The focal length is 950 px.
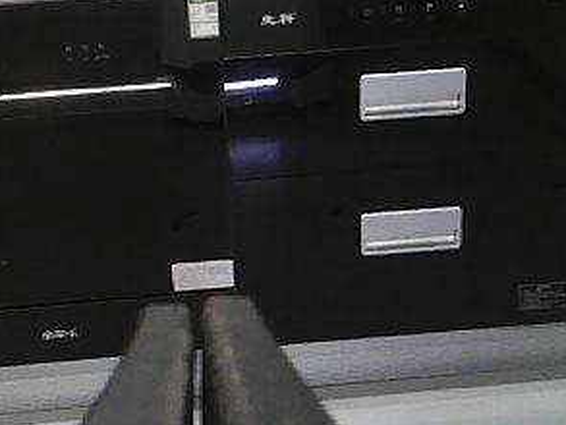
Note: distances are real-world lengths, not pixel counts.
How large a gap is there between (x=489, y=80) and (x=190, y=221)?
520 mm

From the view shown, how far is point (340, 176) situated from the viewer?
155.5 cm

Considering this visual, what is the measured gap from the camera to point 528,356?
5.823ft

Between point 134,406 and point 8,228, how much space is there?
1461mm

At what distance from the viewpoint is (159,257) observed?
5.173ft

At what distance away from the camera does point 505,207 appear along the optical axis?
161.3 centimetres

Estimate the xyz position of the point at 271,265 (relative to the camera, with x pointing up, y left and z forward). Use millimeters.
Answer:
(-88, 20, 1602)

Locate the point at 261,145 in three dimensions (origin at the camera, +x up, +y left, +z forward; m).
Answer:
(0.104, 0.033, 1.507)

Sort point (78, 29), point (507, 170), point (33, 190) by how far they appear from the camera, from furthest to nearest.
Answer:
point (507, 170) → point (33, 190) → point (78, 29)

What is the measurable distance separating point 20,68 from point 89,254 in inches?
12.80

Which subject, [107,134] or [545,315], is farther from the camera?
[545,315]

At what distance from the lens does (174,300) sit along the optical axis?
5.307 feet

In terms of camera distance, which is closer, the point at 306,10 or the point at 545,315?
the point at 306,10

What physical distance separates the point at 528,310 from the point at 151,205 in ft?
2.181

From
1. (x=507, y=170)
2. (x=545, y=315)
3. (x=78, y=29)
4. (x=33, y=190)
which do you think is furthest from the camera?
(x=545, y=315)

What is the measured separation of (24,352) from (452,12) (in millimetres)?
883

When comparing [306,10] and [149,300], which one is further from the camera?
[149,300]

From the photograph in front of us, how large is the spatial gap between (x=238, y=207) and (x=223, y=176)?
2.43 inches

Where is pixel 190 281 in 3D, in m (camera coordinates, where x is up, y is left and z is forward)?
(-0.115, 0.155, 1.606)

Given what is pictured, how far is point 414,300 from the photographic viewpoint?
1662 millimetres

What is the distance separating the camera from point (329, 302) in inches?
64.67

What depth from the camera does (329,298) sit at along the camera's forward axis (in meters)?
1.639

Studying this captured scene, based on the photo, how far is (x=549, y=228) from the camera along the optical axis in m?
1.635
